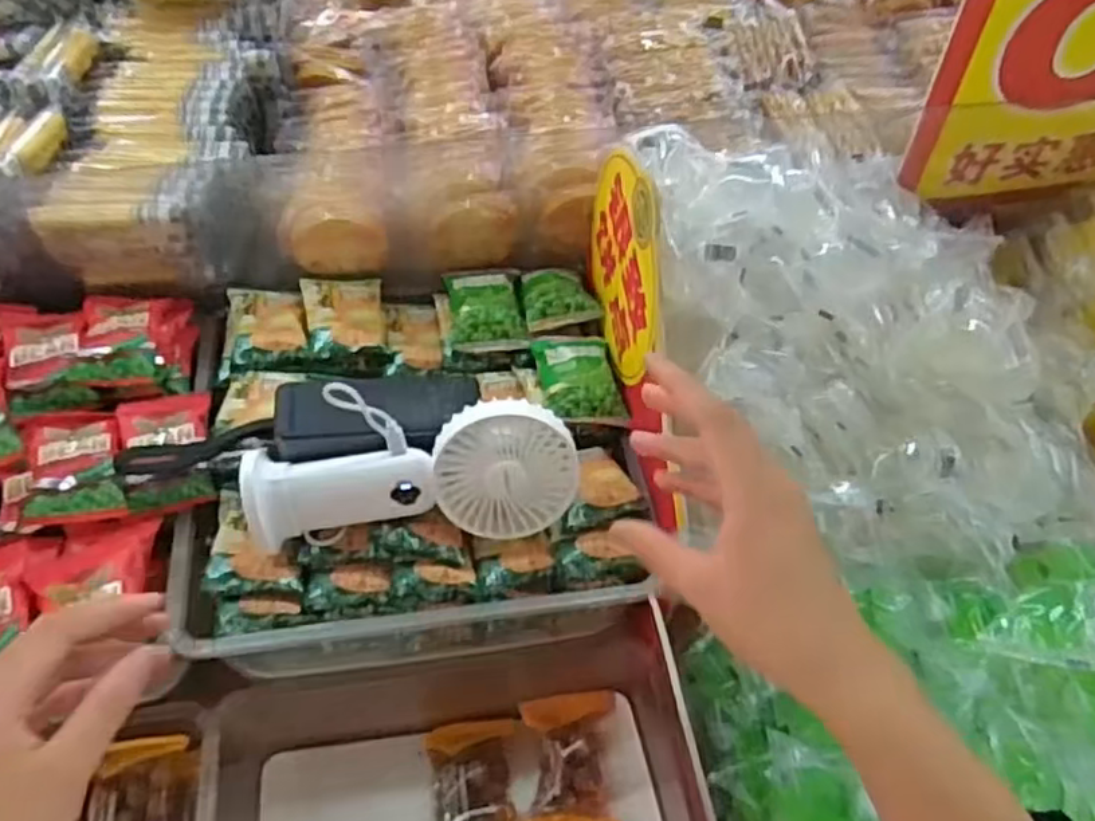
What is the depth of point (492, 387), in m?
0.546
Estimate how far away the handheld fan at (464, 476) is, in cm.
50.4
